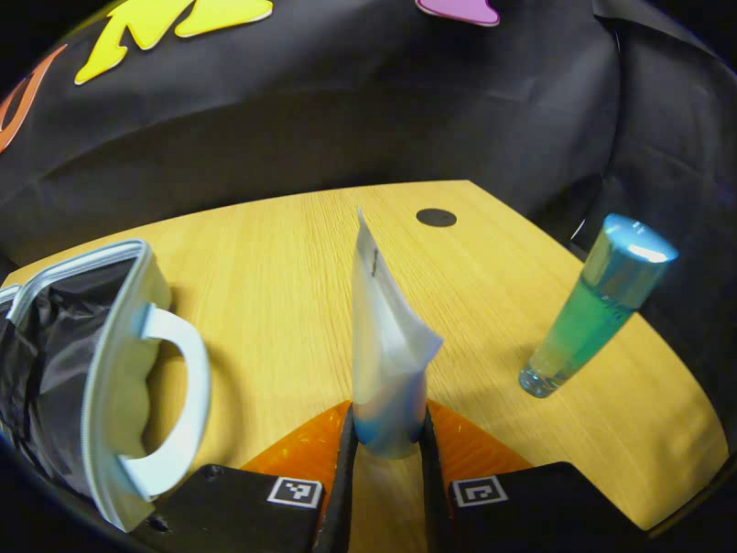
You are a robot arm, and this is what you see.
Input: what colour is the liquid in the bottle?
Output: it's green.
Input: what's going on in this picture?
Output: a gripper is holding a small whitish packet-like thing over a wooden table, with a handled container lined in black on the left and a small bottle on the right.
Input: From where this photo was taken, how far away is the spot at pixel [606, 224]? Tell me briefly.
Output: Estimated at 92 mm.
Input: quick check: the blue cap at [628, 260] or the wooden table at [286, 278] closer to cam? Tell me briefly.
Output: I'd say the blue cap.
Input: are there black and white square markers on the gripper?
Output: yes, there's one on each finger.
